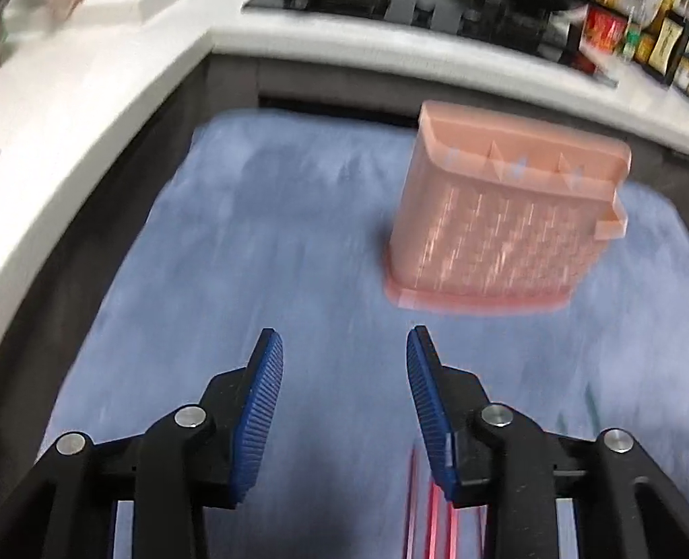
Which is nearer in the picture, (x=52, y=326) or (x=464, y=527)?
(x=464, y=527)

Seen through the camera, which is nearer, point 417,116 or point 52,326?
point 52,326

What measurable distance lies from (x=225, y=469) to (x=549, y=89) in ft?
2.360

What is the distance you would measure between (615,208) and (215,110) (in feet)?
2.134

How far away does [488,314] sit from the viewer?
344 millimetres

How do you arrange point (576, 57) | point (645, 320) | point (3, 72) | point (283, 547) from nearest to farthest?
point (283, 547), point (645, 320), point (3, 72), point (576, 57)

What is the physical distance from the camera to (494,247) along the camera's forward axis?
28.3 cm

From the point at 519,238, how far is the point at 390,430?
162mm

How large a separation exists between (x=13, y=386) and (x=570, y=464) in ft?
1.276

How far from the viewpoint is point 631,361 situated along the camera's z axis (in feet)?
1.065

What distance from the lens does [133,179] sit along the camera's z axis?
442mm

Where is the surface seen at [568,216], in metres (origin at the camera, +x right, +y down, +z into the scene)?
(0.156, -0.040, 0.256)

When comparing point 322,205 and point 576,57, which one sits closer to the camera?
point 322,205

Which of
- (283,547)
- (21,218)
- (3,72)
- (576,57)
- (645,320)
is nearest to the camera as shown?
(283,547)

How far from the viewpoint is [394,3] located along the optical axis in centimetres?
72.8

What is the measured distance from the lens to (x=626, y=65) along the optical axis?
0.806m

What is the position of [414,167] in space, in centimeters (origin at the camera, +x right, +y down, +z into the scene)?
(4.8, -7.6, 27.1)

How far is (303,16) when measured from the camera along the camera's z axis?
1.982 feet

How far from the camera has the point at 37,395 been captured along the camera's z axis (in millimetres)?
305

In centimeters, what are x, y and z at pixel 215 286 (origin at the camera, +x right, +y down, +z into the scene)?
(-10.6, 0.7, 32.9)

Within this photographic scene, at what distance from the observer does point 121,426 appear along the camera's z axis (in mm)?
249

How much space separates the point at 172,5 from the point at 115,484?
822 millimetres

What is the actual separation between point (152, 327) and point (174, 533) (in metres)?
0.275
